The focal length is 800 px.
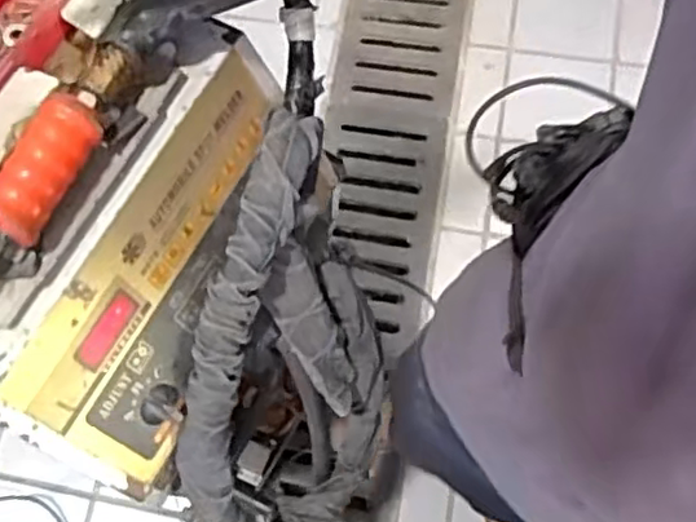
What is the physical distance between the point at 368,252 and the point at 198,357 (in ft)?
2.872

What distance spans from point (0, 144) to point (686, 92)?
1.601 feet

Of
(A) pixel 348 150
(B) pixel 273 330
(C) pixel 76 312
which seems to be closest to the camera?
(C) pixel 76 312

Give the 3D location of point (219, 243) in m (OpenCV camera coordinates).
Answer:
(-0.118, -0.016, 0.714)

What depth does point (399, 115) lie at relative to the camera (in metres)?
1.668

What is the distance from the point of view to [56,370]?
60.2 cm

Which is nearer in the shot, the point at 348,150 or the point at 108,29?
the point at 108,29

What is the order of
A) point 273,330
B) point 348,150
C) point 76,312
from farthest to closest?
1. point 348,150
2. point 273,330
3. point 76,312

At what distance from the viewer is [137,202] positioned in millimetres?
634

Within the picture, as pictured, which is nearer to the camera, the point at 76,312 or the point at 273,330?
the point at 76,312

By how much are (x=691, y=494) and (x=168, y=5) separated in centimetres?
47.0

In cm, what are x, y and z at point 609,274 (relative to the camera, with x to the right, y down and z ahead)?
(11.9, 0.7, 39.1)

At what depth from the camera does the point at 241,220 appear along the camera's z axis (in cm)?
70.3

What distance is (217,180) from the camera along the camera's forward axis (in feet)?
2.278

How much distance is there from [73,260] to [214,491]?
0.295 m

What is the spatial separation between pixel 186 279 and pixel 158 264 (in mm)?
39

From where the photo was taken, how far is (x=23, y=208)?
21.96 inches

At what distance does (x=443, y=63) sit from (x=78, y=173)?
123.2 centimetres

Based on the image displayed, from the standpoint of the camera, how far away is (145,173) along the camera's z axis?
0.635 metres

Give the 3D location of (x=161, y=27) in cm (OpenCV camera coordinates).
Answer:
(-14.5, -17.9, 60.4)

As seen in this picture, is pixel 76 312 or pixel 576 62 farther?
pixel 576 62

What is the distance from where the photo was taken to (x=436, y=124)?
166.4 cm

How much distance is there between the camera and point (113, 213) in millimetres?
617
